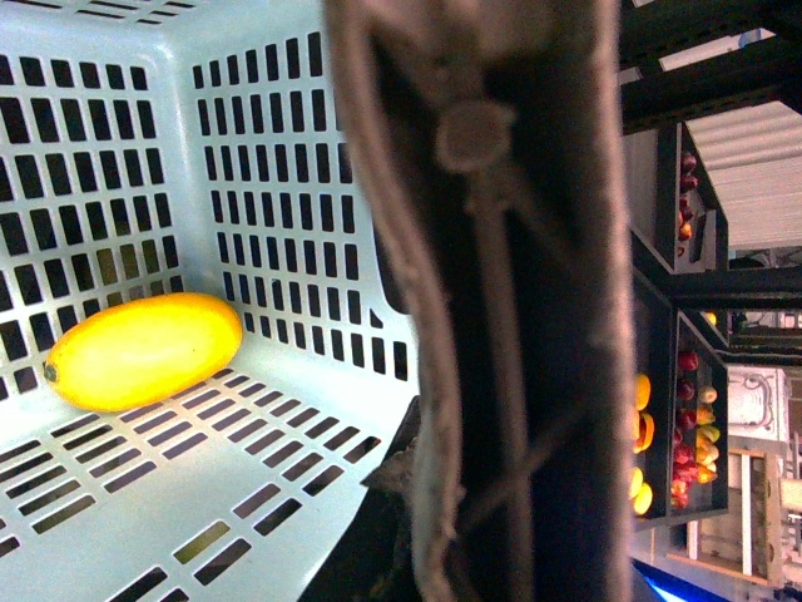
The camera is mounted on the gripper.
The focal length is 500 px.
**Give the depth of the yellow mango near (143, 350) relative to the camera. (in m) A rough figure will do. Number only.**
0.28

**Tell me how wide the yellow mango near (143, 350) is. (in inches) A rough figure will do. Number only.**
2

